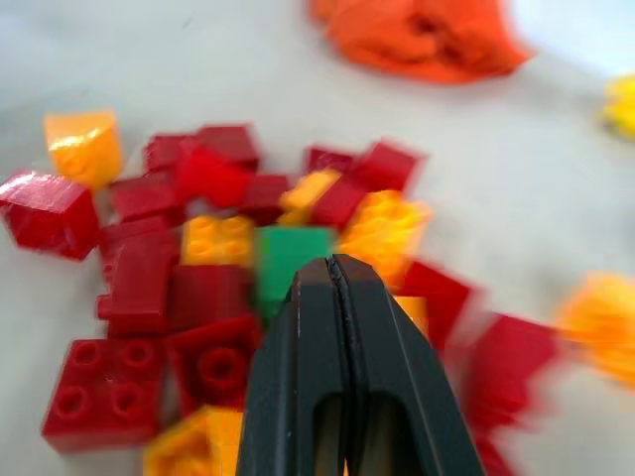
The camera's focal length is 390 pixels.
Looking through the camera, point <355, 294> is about 3 inches away.
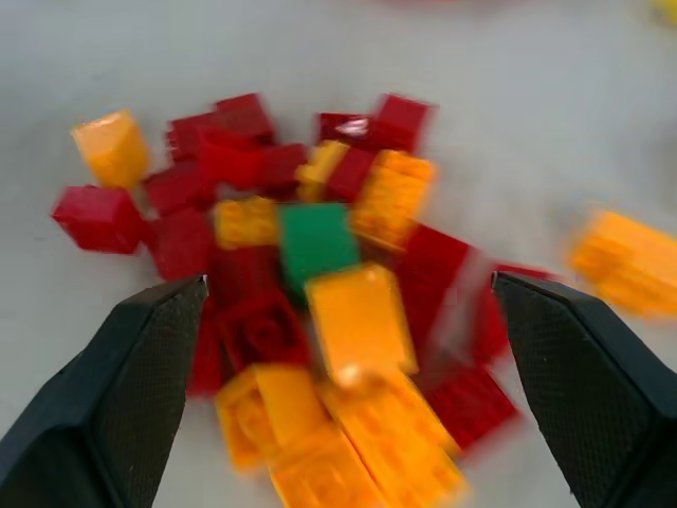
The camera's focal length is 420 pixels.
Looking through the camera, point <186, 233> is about 8 inches away.
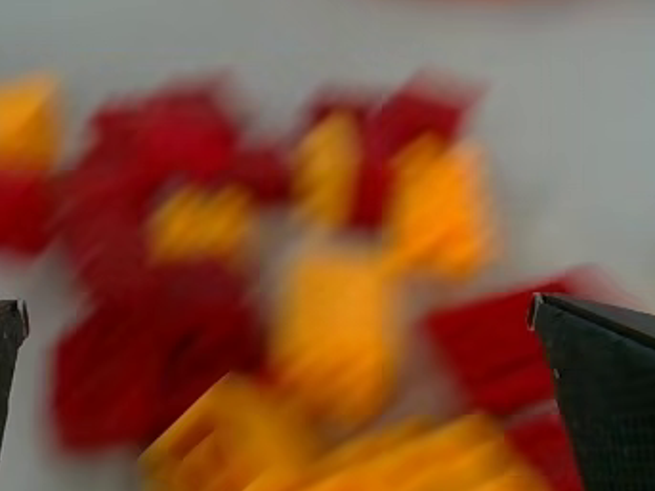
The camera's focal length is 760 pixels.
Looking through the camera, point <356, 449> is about 7 inches away.
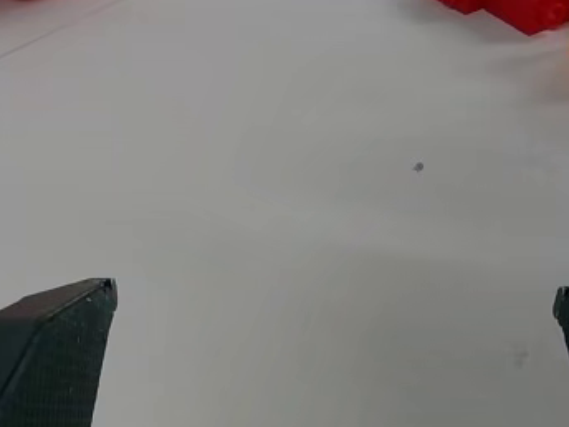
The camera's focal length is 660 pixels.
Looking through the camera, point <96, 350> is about 4 inches away.
